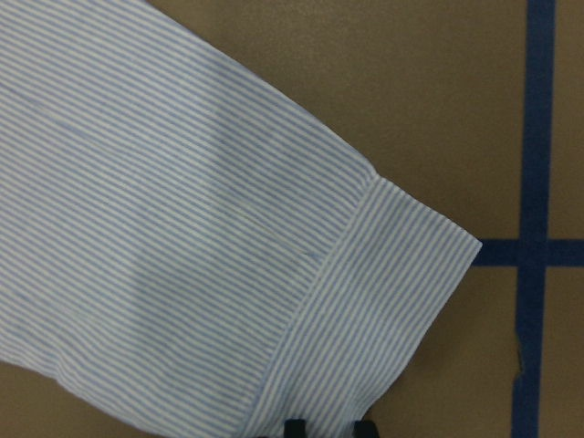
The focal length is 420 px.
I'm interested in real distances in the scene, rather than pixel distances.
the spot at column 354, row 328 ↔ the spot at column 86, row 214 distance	10.6 centimetres
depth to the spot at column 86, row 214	15.5 centimetres
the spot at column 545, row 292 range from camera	15.2 centimetres
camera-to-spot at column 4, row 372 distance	16.0 centimetres
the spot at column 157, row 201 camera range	15.4 centimetres
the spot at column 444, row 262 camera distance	14.8 centimetres
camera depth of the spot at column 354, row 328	14.8 centimetres
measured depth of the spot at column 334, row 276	14.9 centimetres
